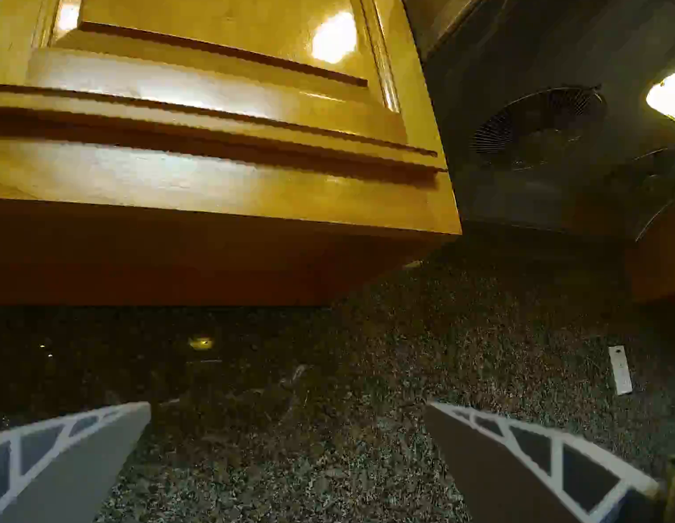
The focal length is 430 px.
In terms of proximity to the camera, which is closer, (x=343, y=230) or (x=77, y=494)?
(x=77, y=494)

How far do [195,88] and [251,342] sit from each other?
1.178ft

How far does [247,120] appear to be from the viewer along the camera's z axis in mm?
333

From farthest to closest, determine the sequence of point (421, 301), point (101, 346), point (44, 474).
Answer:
point (421, 301) → point (101, 346) → point (44, 474)

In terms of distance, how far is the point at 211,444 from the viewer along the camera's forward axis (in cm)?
50.7

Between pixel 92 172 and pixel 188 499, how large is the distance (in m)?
0.402

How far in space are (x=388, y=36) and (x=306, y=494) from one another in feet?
1.843

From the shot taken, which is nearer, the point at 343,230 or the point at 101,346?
the point at 343,230

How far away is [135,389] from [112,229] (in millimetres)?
262

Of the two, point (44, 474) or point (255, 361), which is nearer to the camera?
point (44, 474)

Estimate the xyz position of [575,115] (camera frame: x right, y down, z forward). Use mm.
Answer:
(349, -214, 626)

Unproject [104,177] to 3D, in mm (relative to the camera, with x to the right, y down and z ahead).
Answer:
(-161, -60, 280)

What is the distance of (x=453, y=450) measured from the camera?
9.5 cm

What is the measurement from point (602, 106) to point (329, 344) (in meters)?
0.527

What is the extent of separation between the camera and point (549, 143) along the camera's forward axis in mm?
681

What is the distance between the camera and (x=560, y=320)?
3.020 feet

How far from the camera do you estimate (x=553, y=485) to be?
0.067 meters

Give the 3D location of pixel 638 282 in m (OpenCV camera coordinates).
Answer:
(0.786, 0.048, 1.095)

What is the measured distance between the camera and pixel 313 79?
38.3cm

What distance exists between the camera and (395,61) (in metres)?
0.439

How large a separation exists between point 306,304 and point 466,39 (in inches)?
15.32

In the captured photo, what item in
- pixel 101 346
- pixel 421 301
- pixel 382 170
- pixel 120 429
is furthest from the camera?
pixel 421 301

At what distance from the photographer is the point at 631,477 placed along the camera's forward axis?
64 millimetres
